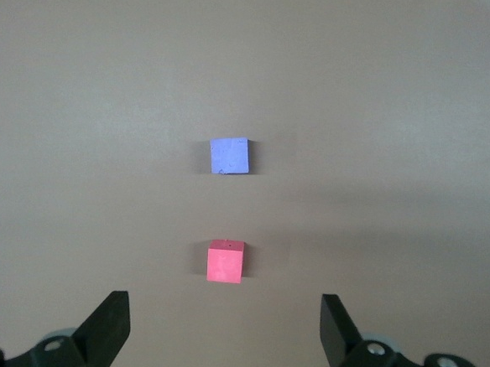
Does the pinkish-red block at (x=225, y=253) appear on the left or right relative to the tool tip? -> left
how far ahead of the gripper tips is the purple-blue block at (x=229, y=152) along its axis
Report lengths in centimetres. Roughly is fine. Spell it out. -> thirty-nine centimetres
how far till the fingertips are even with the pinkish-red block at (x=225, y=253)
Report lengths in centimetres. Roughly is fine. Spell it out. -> thirty-nine centimetres
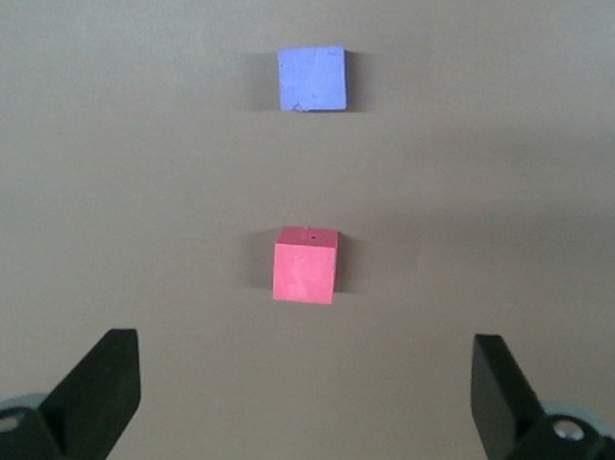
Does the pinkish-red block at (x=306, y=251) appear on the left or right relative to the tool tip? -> left
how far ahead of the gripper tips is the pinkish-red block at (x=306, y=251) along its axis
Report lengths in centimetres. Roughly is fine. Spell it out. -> thirty-nine centimetres
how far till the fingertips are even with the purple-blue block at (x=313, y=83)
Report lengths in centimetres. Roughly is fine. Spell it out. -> thirty-eight centimetres
